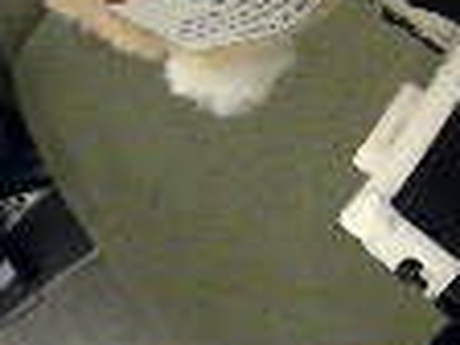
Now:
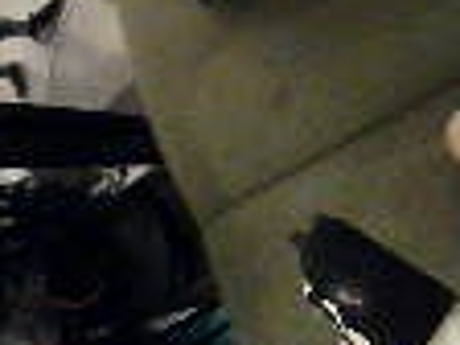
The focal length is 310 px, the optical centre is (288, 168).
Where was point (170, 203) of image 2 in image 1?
[6, 93]
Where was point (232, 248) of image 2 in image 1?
[28, 67]
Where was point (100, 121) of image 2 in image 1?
out of view
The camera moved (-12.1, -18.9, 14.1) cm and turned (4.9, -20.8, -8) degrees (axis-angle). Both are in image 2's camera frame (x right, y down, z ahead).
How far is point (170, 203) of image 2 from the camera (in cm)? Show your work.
In image 1: (6, 93)
Lens distortion: too large to triangulate
Depth by eye ≈ 41.4 cm
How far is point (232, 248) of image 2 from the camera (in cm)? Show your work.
In image 1: (28, 67)
Lens distortion: too large to triangulate
Depth by eye ≈ 24.4 cm
